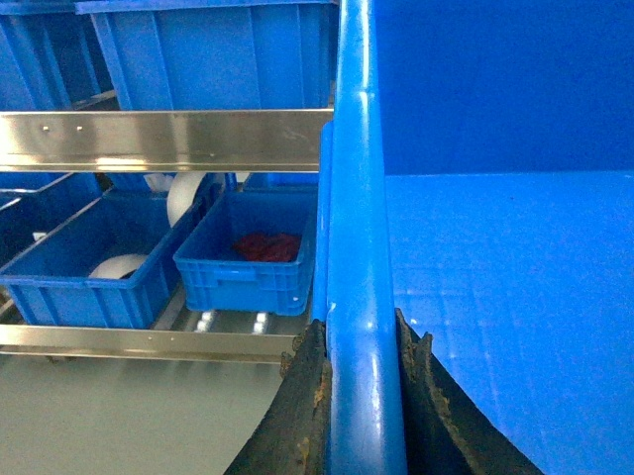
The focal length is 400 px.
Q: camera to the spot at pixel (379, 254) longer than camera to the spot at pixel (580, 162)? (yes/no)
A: No.
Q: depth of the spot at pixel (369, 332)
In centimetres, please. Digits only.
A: 8.8
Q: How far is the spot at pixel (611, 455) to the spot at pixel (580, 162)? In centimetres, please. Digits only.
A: 20.9
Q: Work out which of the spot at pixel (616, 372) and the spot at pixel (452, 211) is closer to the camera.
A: spot at pixel (616, 372)
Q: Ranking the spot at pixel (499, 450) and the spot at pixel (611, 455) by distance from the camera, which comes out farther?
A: spot at pixel (611, 455)
